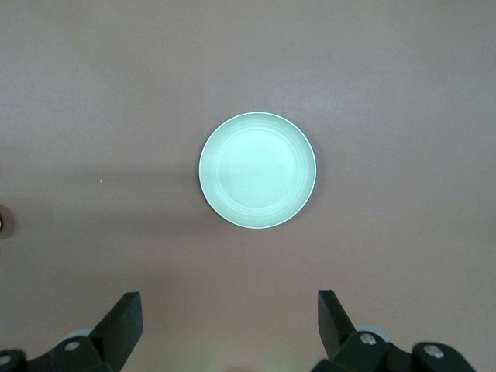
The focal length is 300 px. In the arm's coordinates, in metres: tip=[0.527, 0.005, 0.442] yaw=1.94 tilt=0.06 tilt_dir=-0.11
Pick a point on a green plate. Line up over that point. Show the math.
Green plate: pixel (257, 170)
Spot straight below the gripper: (247, 181)
Offset right in the picture ≈ 0.019 m
Offset up in the picture ≈ 0.022 m
Picture right, in the arm's axes = (cos(yaw), sin(yaw)) = (cos(1.94), sin(1.94)) = (-0.361, 0.933)
Picture up, in the arm's axes = (-sin(yaw), cos(yaw)) = (-0.933, -0.361)
Move = offset right · picture right + offset up · picture up = 0.019 · (-0.361, 0.933) + 0.022 · (-0.933, -0.361) = (-0.027, 0.010) m
New position = tip + move = (0.527, 0.005) + (-0.027, 0.010) = (0.500, 0.015) m
Length of the move = √((-0.027)² + 0.010²) = 0.029 m
Lined up already (within 0.02 m)? 0.029 ≥ 0.02, so no
